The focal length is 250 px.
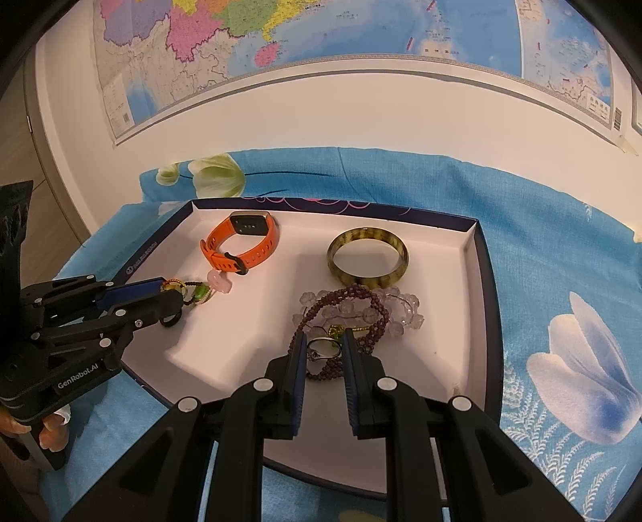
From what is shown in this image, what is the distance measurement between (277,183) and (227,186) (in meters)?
0.10

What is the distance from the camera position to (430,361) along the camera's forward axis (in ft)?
0.42

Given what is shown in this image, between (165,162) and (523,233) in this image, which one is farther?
(165,162)

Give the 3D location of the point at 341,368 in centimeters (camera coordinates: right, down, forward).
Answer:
(1.0, 5.0, 12.9)

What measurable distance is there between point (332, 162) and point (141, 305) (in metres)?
0.24

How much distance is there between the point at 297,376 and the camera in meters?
0.09

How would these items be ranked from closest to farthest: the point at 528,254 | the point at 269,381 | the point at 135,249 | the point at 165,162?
the point at 269,381 < the point at 528,254 < the point at 135,249 < the point at 165,162

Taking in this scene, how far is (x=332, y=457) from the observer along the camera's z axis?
99mm

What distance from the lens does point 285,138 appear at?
27.7 centimetres

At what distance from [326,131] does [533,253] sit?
0.26 meters

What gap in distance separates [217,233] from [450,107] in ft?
0.87

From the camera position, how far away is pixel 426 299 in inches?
6.15

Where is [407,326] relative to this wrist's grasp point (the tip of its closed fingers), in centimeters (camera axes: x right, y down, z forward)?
(5.1, -0.6, 1.4)

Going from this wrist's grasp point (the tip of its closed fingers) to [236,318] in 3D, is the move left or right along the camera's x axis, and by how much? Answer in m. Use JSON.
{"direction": "left", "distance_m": 0.062}

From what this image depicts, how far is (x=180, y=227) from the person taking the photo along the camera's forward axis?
9.63 inches

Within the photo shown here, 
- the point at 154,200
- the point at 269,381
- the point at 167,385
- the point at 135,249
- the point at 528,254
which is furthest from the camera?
the point at 154,200

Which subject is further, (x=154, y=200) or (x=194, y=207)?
(x=154, y=200)

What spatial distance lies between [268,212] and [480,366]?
0.20 meters

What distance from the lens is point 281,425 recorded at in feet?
0.22

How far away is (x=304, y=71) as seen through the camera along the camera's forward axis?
0.20 meters

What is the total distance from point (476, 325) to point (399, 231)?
98mm

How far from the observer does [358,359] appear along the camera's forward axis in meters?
0.09

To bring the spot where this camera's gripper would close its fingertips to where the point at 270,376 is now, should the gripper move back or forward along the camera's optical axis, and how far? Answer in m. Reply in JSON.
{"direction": "back", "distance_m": 0.042}

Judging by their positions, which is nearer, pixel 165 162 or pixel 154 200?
pixel 165 162

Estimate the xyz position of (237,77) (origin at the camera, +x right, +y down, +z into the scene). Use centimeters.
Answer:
(-11.0, -25.9, 22.5)

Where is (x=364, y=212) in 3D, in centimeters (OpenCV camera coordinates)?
(3.5, -5.4, 19.6)

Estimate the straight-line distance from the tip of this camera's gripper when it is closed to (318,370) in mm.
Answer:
16
